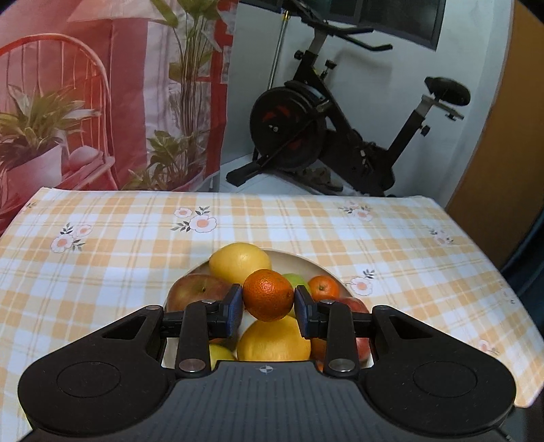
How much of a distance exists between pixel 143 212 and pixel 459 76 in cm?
142.4

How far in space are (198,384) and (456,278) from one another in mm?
432

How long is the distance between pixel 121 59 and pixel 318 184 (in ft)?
3.947

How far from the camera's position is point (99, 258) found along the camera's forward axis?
270mm

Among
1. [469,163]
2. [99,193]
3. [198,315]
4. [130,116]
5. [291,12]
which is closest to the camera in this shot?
[198,315]

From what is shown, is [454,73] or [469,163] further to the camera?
[454,73]

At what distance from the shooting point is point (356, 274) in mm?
317

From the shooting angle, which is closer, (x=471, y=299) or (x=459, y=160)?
(x=471, y=299)

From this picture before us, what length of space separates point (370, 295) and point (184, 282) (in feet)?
0.723

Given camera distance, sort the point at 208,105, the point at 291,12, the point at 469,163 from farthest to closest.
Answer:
the point at 291,12
the point at 208,105
the point at 469,163

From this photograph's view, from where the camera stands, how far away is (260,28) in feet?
3.690

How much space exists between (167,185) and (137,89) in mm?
351

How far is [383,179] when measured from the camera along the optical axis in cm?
109.4

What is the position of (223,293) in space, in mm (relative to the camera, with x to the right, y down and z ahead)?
(-34, 50, 197)

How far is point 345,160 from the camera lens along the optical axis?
1.183m

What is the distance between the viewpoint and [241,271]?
231 mm

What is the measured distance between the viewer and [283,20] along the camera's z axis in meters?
1.176

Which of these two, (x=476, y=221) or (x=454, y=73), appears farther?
(x=454, y=73)

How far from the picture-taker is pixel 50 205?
1.071ft

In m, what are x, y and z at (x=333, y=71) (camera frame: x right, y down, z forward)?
(0.385, -0.915, 1.226)

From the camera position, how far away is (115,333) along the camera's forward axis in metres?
0.072

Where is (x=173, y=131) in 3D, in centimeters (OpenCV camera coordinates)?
(-28.8, -30.7, 71.4)

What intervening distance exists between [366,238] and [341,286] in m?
0.146
